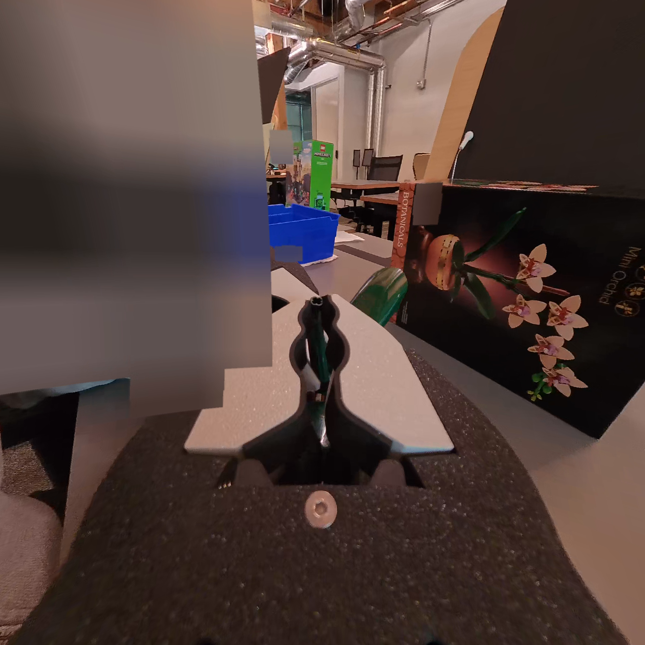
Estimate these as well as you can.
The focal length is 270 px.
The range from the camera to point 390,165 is 121 in.
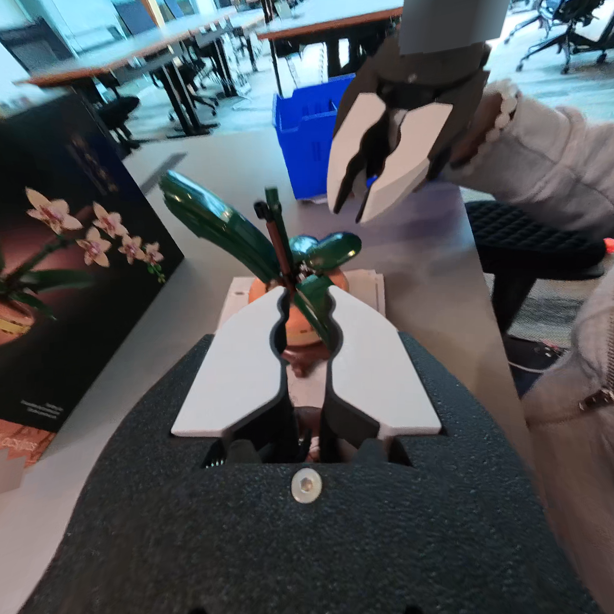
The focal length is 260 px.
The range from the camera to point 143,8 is 107 in.
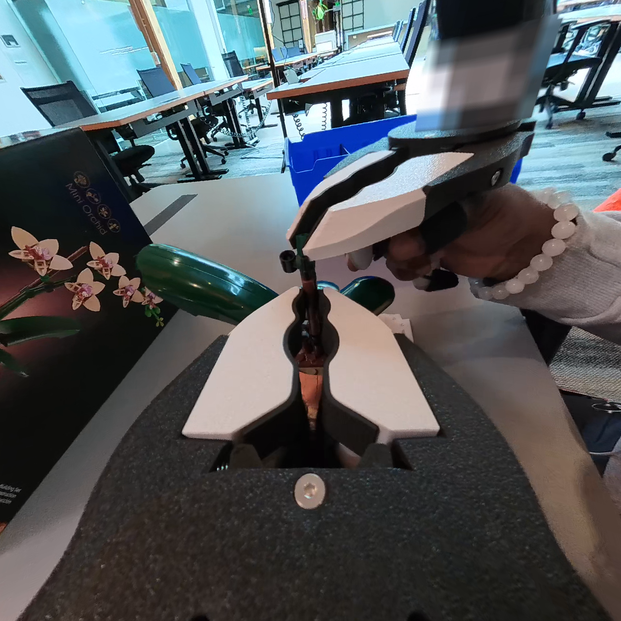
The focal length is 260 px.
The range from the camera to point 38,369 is 8 in.
